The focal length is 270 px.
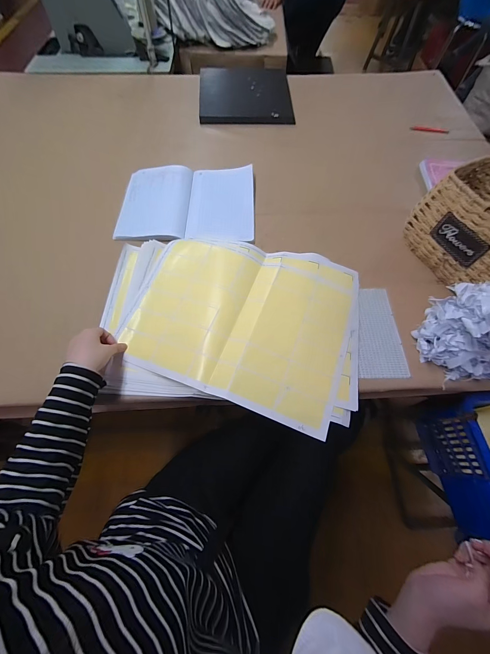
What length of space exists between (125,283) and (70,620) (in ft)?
1.68

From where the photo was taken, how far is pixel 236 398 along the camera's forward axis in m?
0.45

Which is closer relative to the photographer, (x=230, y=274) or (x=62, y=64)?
(x=230, y=274)

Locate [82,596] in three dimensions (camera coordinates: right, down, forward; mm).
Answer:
(-114, 189, 190)

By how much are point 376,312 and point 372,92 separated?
37.27 inches

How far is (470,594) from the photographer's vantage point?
11.60 inches

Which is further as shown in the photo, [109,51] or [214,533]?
[109,51]

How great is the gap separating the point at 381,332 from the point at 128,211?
2.132 feet

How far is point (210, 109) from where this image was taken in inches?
34.20

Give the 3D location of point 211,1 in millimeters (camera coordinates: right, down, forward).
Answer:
(-132, -1287, 1074)

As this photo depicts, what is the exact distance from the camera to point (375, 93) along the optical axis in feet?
3.26

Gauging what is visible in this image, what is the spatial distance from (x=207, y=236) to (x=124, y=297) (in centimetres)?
23.9

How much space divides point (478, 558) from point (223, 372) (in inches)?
15.77

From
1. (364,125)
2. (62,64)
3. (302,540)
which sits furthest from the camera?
(62,64)

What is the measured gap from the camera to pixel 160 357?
0.51 metres

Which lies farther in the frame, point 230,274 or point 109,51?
point 109,51

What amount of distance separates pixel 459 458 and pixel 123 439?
3.551 ft

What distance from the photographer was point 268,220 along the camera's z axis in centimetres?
70.1

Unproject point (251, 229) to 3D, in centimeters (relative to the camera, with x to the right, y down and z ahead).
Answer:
(1.6, -24.0, 66.9)

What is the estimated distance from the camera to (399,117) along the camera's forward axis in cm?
90.9

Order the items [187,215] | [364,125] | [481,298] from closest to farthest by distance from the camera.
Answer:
[481,298] → [187,215] → [364,125]

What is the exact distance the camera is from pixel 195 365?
1.652ft

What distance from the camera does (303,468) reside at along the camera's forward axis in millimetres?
551
